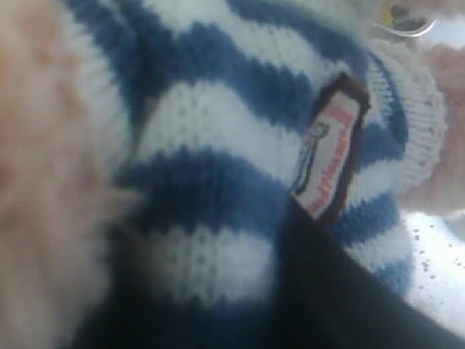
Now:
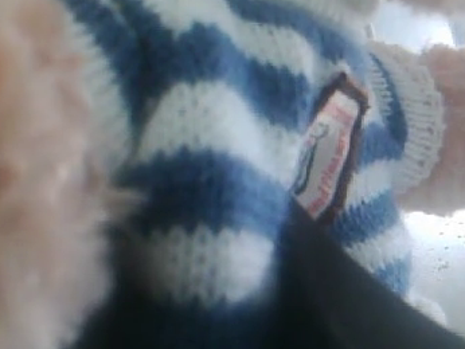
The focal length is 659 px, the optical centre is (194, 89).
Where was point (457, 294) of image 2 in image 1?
out of view
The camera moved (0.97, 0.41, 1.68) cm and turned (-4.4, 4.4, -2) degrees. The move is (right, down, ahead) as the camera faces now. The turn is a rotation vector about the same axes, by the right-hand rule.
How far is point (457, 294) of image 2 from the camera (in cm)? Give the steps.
In image 1: out of view, so can't triangulate
Depth ≈ 41.1 cm
